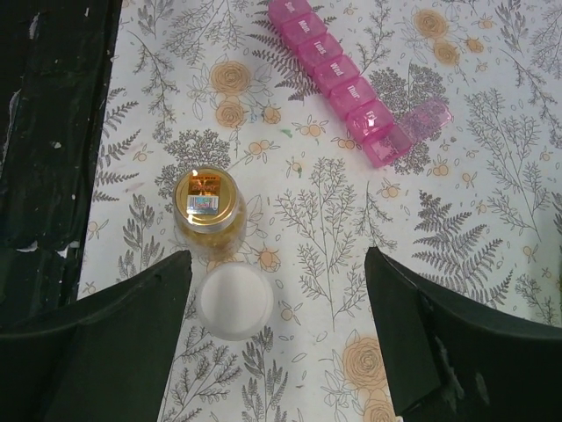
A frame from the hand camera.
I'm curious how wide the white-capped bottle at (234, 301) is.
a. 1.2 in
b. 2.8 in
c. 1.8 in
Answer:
c
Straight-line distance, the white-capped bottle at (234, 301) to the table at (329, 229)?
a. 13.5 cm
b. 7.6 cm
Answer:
a
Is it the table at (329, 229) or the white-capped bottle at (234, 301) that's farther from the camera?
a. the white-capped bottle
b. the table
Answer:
b
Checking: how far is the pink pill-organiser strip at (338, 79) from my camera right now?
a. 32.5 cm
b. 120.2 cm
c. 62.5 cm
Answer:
a
